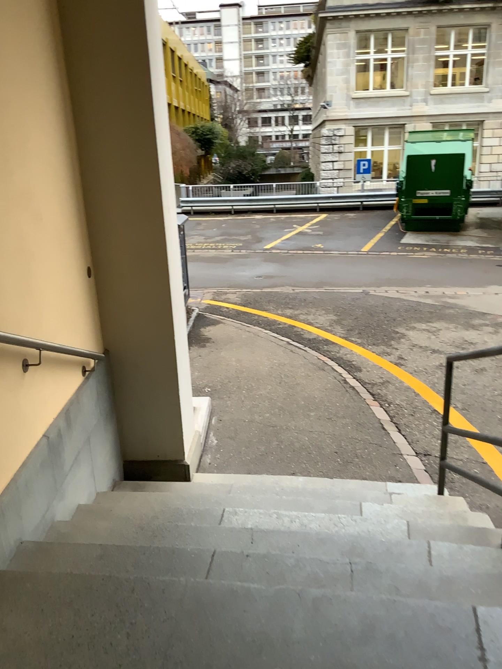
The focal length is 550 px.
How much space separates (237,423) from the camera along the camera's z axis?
4.74 meters

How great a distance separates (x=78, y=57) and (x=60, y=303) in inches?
54.2

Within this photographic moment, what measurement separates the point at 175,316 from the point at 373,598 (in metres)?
2.16

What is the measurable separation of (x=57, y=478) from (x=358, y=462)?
2271mm

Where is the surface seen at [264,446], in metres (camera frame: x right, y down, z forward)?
(0.11, 0.94, 4.36)

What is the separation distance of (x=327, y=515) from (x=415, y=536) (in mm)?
455

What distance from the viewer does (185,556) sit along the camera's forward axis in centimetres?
206

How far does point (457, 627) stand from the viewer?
1607 millimetres

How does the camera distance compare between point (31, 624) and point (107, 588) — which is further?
point (107, 588)

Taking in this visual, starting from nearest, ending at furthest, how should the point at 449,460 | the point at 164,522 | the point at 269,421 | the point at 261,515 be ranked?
1. the point at 164,522
2. the point at 261,515
3. the point at 449,460
4. the point at 269,421

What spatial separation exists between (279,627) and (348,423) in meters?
3.19

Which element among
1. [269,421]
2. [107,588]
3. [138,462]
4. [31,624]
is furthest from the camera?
[269,421]

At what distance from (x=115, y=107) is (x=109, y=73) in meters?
0.18

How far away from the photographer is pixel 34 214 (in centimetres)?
254

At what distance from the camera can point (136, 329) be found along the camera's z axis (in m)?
3.53

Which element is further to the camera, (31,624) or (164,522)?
(164,522)

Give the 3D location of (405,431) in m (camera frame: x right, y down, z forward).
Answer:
(1.27, 0.85, 4.54)

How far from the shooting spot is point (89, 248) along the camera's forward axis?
336 centimetres

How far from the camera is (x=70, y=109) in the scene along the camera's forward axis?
10.2 ft

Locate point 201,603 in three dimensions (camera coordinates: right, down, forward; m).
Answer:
(-0.15, 0.84, 1.68)

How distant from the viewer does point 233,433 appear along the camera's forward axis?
4.56m

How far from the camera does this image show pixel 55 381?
267cm
